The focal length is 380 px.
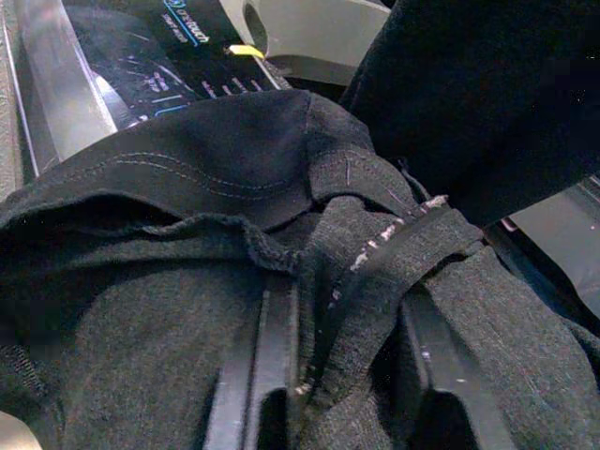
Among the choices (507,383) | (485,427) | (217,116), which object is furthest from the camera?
(217,116)

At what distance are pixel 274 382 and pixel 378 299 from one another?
28 millimetres

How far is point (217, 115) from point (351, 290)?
0.293ft

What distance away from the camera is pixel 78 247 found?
0.350 ft

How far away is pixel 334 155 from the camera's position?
0.13 metres

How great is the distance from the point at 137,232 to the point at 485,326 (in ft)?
0.32

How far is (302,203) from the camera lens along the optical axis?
0.388 feet

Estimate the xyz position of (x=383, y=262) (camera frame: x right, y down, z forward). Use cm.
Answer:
(1.8, 0.9, 8.4)

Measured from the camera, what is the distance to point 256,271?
102mm

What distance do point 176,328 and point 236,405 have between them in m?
0.04

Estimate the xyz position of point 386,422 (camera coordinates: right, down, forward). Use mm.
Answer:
(18, 43, 80)

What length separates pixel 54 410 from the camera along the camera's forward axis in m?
0.11

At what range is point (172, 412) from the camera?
3.42 inches

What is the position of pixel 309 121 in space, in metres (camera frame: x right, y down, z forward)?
(0.003, -0.037, 0.142)

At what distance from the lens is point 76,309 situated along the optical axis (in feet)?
0.36

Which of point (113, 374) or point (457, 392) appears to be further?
point (113, 374)

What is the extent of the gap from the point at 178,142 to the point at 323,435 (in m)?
0.10

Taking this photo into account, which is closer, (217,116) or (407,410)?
(407,410)

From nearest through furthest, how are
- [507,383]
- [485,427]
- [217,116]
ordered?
[485,427]
[507,383]
[217,116]

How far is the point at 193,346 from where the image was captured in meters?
0.09

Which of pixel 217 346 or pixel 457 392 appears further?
pixel 217 346

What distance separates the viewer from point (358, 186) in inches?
4.50
